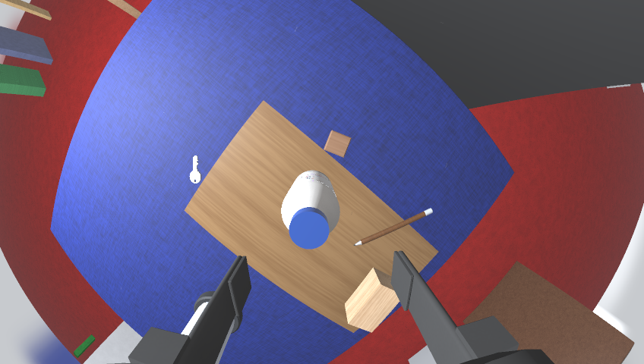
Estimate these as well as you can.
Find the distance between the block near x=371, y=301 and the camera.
roughly 12.5 in

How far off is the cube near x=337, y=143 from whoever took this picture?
roughly 12.1 in

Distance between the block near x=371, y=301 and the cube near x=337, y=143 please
roughly 8.9 in

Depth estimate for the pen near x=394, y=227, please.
roughly 13.6 in

